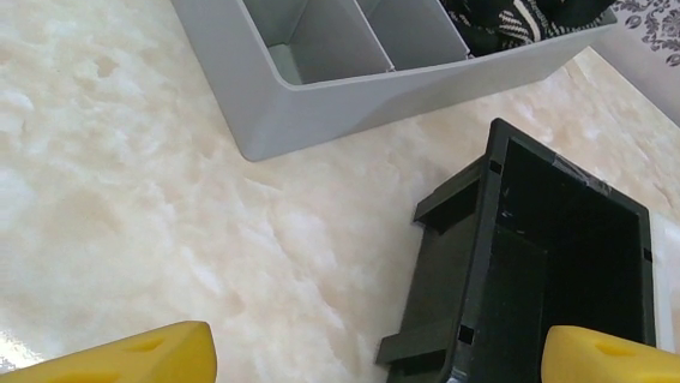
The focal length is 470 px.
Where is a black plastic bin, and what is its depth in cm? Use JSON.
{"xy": [534, 246], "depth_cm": 33.9}
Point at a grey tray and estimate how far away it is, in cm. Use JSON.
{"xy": [320, 46], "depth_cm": 28.1}
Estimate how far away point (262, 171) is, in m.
0.273
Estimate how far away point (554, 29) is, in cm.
34.2
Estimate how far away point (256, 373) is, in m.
0.226
